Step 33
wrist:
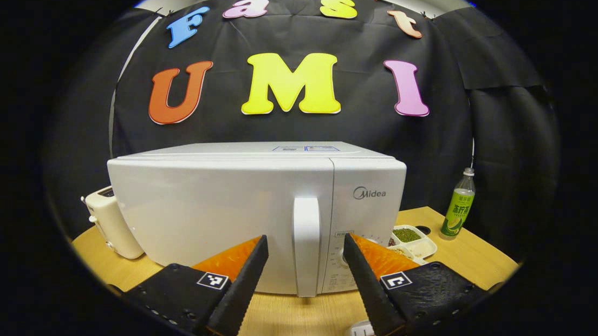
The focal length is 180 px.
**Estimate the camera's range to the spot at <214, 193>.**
139 millimetres

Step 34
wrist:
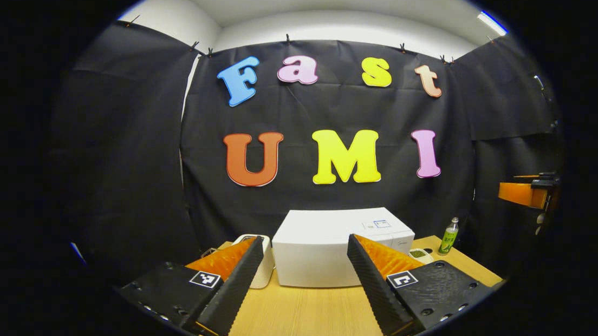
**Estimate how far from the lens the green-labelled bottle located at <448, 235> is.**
427 millimetres

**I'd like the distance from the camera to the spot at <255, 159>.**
805 millimetres

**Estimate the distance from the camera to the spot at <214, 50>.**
802 millimetres

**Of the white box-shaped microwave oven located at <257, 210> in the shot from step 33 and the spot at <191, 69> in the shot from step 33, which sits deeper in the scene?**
The spot at <191, 69> in the shot from step 33

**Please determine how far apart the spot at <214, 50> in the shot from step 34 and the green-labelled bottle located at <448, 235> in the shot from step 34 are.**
1708 millimetres

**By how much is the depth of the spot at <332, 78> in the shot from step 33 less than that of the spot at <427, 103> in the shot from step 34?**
197 millimetres

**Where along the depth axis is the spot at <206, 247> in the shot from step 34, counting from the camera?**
810 millimetres

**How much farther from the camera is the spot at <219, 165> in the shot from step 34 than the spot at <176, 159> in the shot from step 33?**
650 millimetres

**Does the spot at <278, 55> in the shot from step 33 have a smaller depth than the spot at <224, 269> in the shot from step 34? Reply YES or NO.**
NO

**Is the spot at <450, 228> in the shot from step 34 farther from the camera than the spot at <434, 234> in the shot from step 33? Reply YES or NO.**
YES

